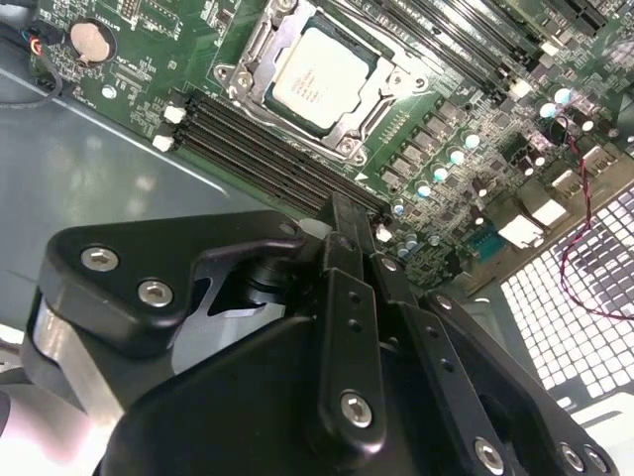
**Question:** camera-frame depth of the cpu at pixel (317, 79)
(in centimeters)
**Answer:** 21.2cm from the camera.

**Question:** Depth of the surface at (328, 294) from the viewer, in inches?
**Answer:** I'd say 3.5in.

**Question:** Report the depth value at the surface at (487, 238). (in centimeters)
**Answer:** About 27.3cm.

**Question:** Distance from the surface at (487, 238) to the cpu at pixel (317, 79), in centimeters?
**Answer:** It's about 15.9cm.

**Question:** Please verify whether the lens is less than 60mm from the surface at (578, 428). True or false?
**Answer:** False

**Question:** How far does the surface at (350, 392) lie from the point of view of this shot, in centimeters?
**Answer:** Roughly 6.6cm.

